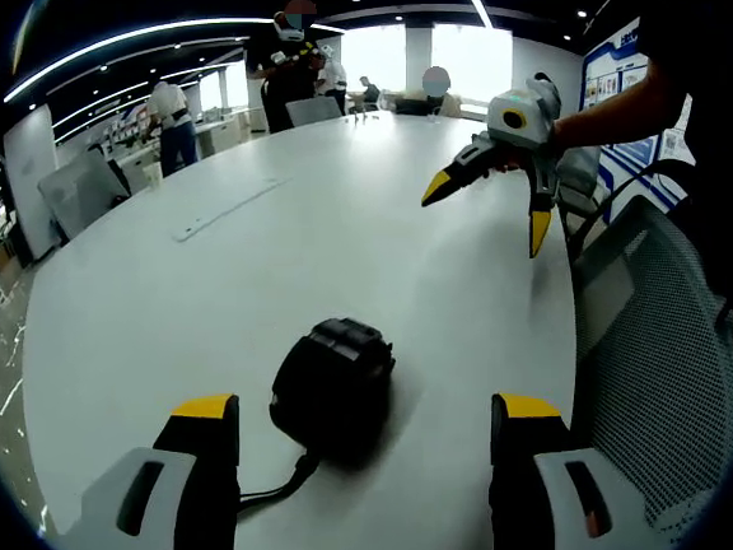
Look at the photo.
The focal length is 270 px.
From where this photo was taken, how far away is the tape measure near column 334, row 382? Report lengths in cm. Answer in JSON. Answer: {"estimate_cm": 12.8}
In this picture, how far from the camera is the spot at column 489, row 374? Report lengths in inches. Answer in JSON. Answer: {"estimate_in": 8.4}
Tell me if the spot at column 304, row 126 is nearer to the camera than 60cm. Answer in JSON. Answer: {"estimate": false}
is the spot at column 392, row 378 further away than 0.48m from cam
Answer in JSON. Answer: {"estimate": false}
